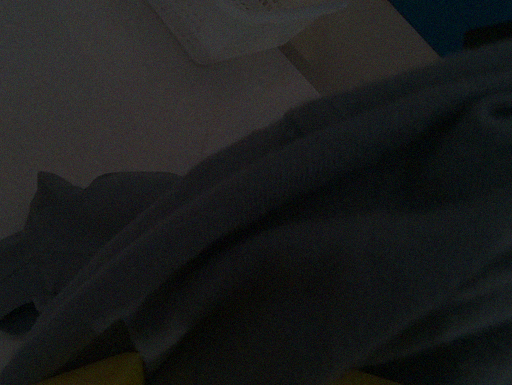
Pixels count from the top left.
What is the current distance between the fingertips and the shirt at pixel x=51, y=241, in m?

About 0.204 metres

